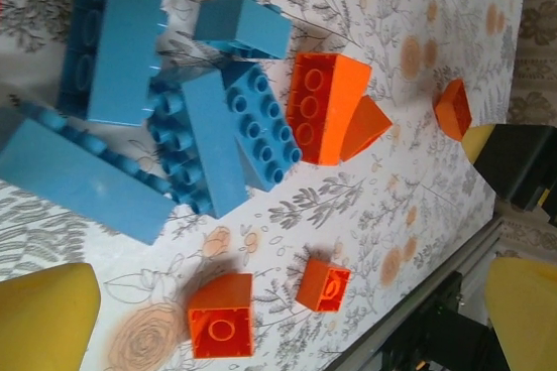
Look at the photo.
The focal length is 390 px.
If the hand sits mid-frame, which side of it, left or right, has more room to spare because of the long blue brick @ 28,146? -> right
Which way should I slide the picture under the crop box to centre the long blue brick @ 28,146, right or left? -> right
